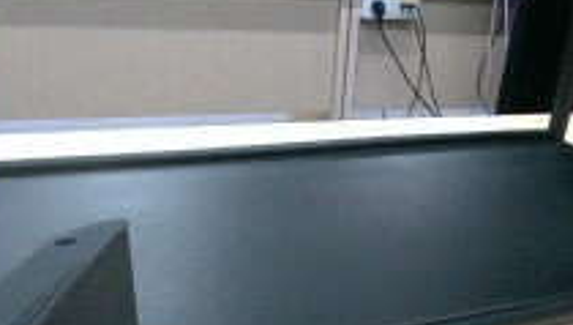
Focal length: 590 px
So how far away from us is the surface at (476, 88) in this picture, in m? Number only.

1.663

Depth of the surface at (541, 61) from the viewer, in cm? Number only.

132.7

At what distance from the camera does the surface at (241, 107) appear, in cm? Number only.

149.1

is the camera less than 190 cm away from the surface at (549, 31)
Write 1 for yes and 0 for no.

1

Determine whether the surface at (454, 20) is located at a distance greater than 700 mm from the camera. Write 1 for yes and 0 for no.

1

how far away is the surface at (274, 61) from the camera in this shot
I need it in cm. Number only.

147.1

